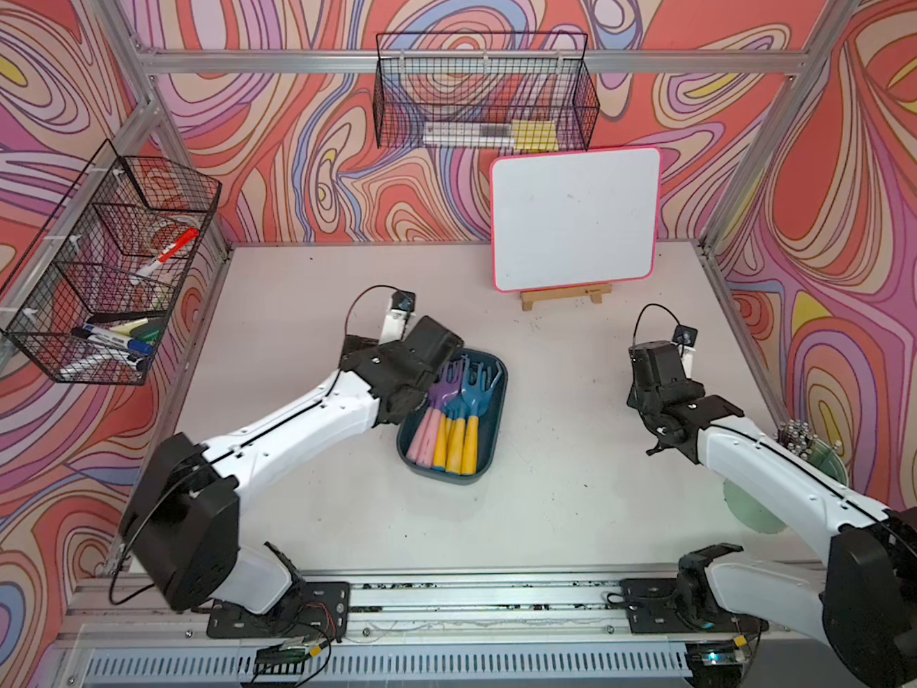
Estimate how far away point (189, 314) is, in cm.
113.0
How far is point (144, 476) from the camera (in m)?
0.447
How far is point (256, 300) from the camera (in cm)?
136.9
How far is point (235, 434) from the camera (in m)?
0.479
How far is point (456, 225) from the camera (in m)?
1.236
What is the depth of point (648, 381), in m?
0.699
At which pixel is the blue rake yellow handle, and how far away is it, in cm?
(477, 393), 90.8 cm
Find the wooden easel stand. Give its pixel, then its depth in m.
(527, 297), 1.078 m
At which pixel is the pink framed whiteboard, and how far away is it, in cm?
(571, 218), 103.6 cm
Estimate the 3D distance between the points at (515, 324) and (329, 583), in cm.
58.7
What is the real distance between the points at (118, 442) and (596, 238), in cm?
96.2
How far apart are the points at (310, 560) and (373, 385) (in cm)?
46.7
